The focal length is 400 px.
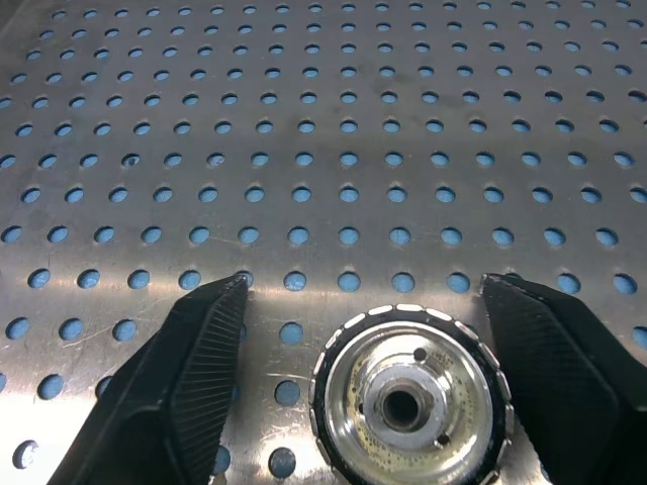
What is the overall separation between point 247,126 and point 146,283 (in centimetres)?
6.9

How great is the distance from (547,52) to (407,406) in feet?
0.54

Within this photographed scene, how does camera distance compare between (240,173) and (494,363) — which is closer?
(494,363)

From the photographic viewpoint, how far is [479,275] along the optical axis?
11.7 centimetres

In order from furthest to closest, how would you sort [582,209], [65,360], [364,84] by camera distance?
[364,84]
[582,209]
[65,360]

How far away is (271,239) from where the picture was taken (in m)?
0.12

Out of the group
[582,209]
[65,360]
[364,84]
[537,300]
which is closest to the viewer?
[537,300]

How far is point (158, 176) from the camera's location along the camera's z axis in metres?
0.14

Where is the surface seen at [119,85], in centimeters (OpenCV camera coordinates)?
(-8.3, -6.6, 16.6)

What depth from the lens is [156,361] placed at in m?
0.07

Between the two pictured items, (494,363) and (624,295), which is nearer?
(494,363)

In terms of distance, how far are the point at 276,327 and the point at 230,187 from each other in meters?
0.05

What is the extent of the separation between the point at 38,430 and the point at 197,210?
72 millimetres

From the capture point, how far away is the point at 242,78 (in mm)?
166

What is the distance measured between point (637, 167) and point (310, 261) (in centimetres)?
11.9

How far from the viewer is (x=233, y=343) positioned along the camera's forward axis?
0.09m

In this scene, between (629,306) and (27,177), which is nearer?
(629,306)

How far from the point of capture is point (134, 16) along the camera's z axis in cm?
19.3

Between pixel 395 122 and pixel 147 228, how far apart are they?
9.6 cm

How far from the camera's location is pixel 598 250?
122 millimetres

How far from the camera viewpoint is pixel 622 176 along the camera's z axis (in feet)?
0.45

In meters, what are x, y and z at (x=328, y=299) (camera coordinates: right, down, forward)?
(0.003, 0.016, 0.114)

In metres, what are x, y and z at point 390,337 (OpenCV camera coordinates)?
(0.016, 0.021, 0.089)
